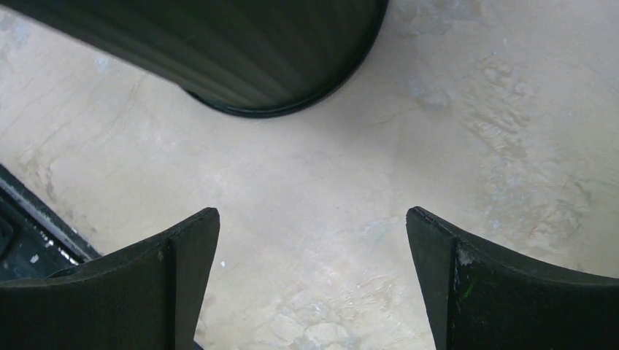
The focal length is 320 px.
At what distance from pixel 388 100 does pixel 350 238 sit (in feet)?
0.444

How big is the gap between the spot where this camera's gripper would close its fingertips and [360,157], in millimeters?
161

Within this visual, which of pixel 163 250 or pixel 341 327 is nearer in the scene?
pixel 163 250

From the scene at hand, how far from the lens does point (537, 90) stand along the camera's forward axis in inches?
10.49

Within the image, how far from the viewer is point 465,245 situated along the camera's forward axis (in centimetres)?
9.4

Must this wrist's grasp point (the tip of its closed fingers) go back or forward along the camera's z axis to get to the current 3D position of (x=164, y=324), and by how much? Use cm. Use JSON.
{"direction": "back", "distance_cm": 5.4}

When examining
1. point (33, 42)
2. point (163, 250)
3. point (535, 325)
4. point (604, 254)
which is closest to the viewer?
point (535, 325)

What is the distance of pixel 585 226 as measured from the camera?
270 millimetres

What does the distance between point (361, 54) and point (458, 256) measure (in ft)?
0.740

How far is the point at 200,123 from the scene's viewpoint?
0.325 m

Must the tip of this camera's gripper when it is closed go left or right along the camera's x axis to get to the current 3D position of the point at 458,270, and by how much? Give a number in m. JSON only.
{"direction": "right", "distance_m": 0.045}

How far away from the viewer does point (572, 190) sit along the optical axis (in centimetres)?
26.9

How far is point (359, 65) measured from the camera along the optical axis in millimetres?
285

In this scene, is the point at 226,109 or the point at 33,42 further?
the point at 33,42

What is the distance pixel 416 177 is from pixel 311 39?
0.518ft

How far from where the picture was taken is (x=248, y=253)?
1.084 feet

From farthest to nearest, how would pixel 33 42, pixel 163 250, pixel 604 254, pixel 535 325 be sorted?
pixel 33 42 > pixel 604 254 > pixel 163 250 > pixel 535 325

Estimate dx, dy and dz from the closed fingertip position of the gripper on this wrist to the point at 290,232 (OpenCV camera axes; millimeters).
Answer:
(-24, 39, 170)

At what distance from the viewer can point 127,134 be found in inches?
13.48

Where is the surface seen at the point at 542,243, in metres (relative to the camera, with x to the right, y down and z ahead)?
(0.203, 0.057, 0.278)

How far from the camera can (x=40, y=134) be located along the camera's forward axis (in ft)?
1.191

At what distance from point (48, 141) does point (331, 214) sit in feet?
1.117

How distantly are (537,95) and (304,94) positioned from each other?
20.1 centimetres

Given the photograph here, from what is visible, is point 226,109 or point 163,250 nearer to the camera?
point 163,250

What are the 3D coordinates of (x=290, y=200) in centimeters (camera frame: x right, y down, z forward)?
(-2.5, 2.1, 31.6)

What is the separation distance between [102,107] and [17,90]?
0.115 m

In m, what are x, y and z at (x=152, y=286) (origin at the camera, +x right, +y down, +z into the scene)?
(-0.046, 0.031, 0.089)
